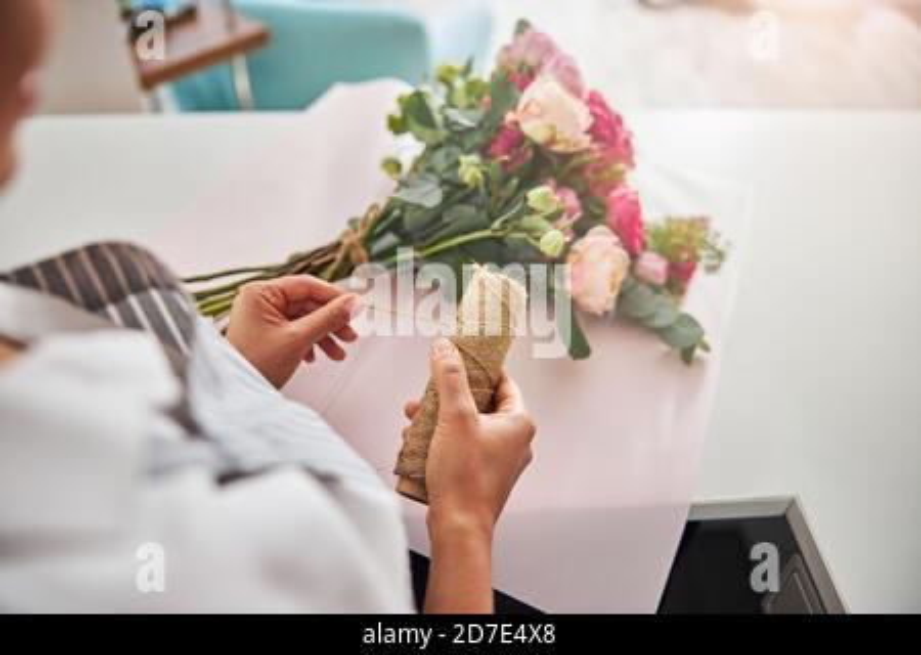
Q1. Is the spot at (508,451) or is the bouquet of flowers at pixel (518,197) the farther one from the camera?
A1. The farther one is the bouquet of flowers at pixel (518,197).

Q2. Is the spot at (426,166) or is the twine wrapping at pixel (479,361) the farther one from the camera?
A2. The farther one is the spot at (426,166).

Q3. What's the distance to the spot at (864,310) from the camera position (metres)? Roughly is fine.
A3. About 1.18 m from the camera.

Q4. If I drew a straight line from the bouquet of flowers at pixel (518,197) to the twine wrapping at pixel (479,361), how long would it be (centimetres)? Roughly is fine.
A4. Roughly 19 cm in a straight line.

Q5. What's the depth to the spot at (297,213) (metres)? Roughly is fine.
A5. About 1.20 m.

